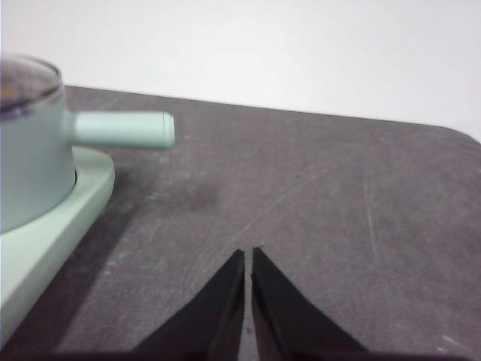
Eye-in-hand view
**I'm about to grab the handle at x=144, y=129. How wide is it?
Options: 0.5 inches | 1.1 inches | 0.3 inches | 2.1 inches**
1.1 inches

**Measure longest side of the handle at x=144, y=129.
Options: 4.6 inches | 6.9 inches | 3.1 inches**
3.1 inches

